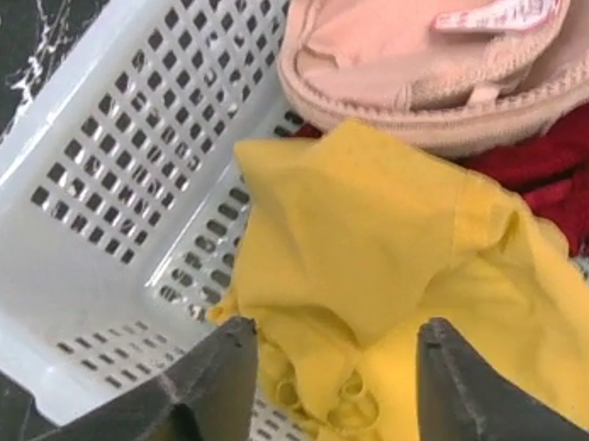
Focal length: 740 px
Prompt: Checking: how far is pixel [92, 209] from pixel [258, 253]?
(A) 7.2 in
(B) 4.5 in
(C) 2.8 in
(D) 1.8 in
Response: C

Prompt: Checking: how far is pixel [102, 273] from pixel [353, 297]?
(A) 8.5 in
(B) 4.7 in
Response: B

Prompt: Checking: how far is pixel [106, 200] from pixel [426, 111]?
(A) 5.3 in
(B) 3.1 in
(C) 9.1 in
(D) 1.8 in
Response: A

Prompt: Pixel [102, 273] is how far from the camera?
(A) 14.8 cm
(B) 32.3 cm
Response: B

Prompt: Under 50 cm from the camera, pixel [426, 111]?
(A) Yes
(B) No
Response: A

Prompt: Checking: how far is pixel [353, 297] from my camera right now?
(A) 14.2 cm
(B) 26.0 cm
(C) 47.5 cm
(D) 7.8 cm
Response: B

